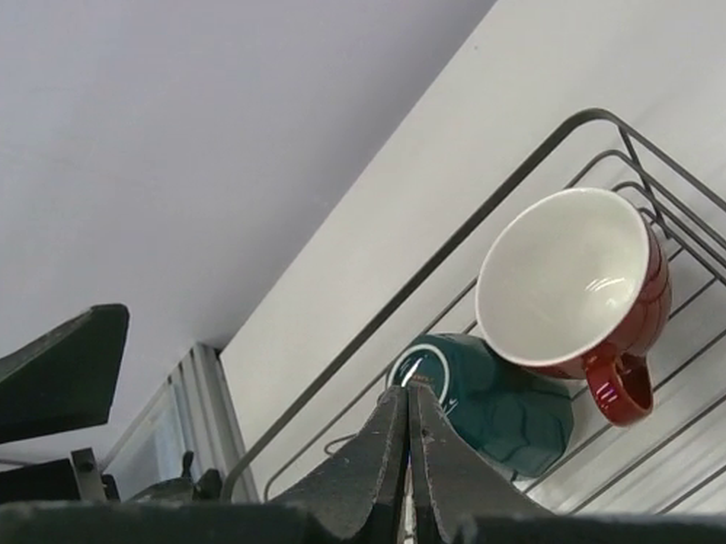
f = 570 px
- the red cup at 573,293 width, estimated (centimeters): 11.1
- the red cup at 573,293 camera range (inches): 14.6
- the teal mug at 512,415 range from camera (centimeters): 33.8
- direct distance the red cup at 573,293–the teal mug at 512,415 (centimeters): 9.2
